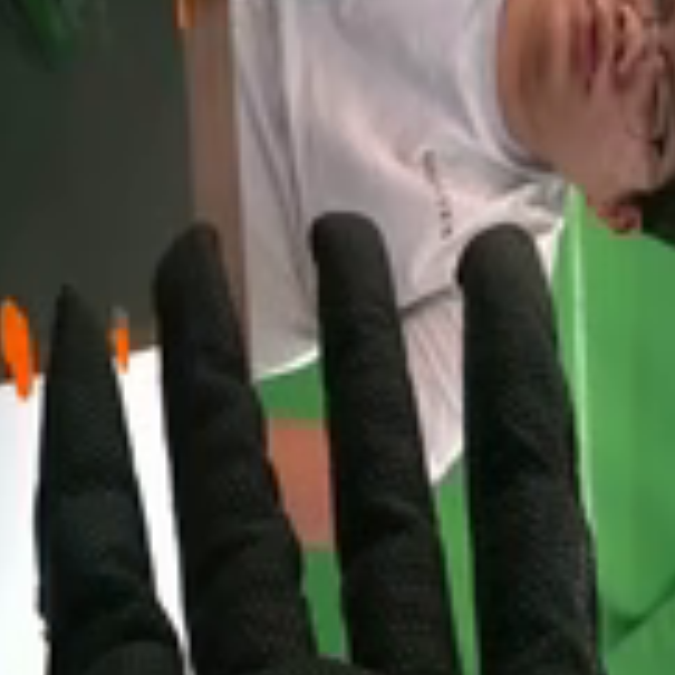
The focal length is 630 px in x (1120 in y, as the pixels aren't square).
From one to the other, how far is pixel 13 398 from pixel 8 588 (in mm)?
37

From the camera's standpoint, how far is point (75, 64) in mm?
272

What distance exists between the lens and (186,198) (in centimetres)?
40.6

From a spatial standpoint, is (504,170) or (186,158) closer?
(186,158)

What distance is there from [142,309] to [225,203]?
0.180 meters

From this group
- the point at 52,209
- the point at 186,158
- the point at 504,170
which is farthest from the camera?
the point at 504,170

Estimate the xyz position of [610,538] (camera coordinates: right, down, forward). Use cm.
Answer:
(63.2, 26.2, 144.5)

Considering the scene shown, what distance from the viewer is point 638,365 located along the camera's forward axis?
144.2cm

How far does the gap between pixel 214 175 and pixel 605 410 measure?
1.219m

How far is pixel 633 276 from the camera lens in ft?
4.733

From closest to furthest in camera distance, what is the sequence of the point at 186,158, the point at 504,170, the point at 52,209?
the point at 52,209
the point at 186,158
the point at 504,170

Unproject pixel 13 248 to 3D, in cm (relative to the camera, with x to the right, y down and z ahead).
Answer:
(-11.5, -1.8, 22.4)

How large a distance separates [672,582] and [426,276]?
104.2cm

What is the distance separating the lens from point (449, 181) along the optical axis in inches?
27.41

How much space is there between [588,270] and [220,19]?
1.154 metres

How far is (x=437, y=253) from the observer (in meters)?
0.702

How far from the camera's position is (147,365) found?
33.2 cm

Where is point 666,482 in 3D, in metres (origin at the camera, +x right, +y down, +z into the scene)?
(0.752, 0.187, 1.430)

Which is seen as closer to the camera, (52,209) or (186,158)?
(52,209)

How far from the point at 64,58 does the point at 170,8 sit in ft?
0.449

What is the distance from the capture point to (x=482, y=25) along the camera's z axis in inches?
26.74

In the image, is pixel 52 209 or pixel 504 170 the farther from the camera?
pixel 504 170

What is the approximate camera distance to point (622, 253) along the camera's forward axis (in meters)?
1.445
